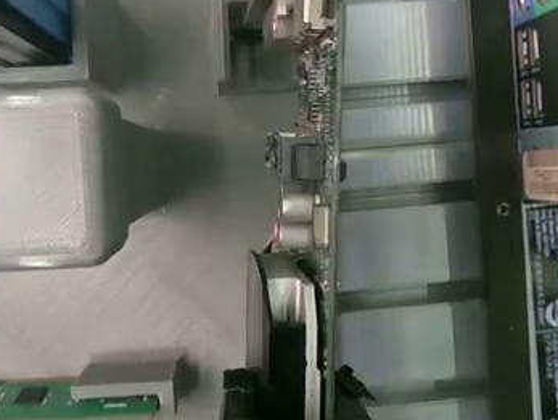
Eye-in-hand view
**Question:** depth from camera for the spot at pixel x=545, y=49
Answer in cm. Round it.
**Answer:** 21

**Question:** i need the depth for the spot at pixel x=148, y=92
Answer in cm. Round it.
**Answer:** 24

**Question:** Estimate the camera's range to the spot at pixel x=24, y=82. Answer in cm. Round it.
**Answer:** 21

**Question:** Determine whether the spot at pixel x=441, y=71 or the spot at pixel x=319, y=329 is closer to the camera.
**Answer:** spot at pixel x=319, y=329

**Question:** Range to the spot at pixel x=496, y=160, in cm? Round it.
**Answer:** 23

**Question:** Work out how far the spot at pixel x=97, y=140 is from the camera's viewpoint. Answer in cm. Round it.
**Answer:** 10

